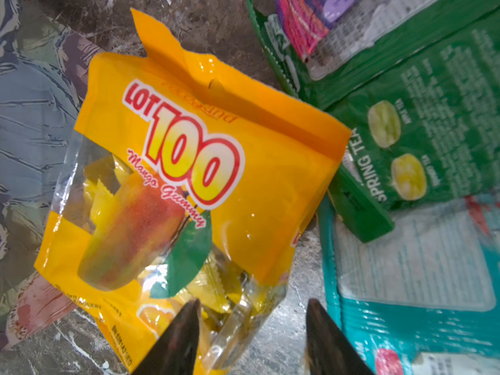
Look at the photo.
Relative to the TCP, is the pink-purple packet located at (304, 29) off to the right?
Answer:
Yes
How far does the teal packet located at (427, 299) sit to either side of the jaws in inches?
Answer:
Right by 3.0in
What distance along the pointing axis separates the jaws from the pink-purple packet located at (304, 29) in inches?
Answer:
2.1in
How far is the green packet located at (461, 115) from where the fingertips are in inches?
Answer:
4.4in
The pink-purple packet located at (304, 29): does the gripper go up or down in its camera picture to point straight at it?
Answer:
Up
